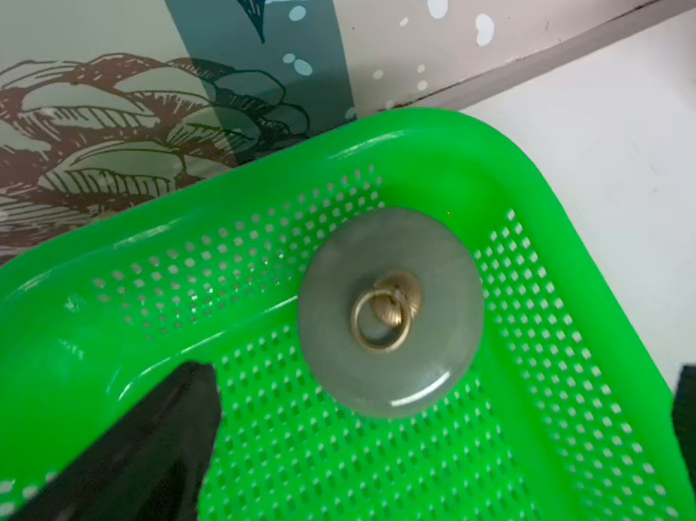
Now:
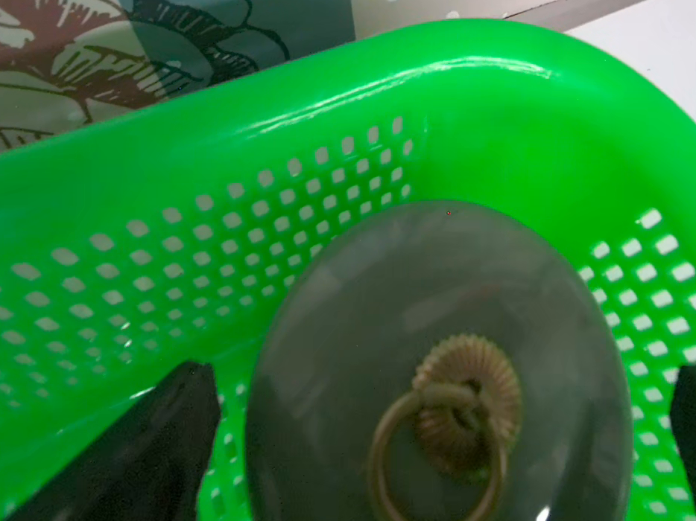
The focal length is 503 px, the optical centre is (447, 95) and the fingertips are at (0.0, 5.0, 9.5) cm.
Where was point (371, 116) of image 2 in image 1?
[355, 164]
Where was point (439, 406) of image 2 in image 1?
[383, 296]
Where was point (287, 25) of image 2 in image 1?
[307, 101]
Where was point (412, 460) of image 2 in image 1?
[370, 318]
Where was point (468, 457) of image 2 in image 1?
[396, 317]
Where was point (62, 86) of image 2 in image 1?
[172, 148]
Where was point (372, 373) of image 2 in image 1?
[354, 285]
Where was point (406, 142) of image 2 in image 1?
[377, 177]
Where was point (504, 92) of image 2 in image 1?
[430, 147]
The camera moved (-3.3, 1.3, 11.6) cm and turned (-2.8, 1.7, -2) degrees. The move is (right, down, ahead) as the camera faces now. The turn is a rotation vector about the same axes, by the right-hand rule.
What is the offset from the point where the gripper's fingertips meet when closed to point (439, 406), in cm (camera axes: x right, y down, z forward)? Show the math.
Same point in image 1: (383, 296)
Lens distortion: small
Corrected for the turn = (383, 296) rotated by (2.8, -1.7, 2) degrees = (363, 266)
Shift in y = 266 - 406 = -140 px
Pixels from centre = 266 - 95 = 171 px
Depth = (focal length * move down - pixels from centre * move ahead) / shift = (503 * 1.3 - 171 * 11.6) / (-140) = (653.9 - 1983.6) / (-140) = -1329.7 / (-140) = 9.5 cm
Right of the camera ~ -0.2 cm
Down from the camera ~ 5.5 cm
From the fingertips = (right, down, depth) - fingertips = (-0.2, 5.5, 9.5) - (0.0, 5.0, 9.5) = (-0.2, 0.5, 0.0) cm
Between the fingers? yes
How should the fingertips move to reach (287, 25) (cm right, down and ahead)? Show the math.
Same point in image 1: (307, 101)
Lens distortion: small, but non-square pixels can throw off triangulation
Estimated depth ~ 23.1 cm
Right of the camera ~ -7.4 cm
Down from the camera ~ -3.0 cm
From the fingertips = (right, down, depth) - fingertips = (-7.4, -3.0, 23.1) - (0.0, 5.0, 9.5) = (-7.4, -8.0, 13.6) cm
Between the fingers? no
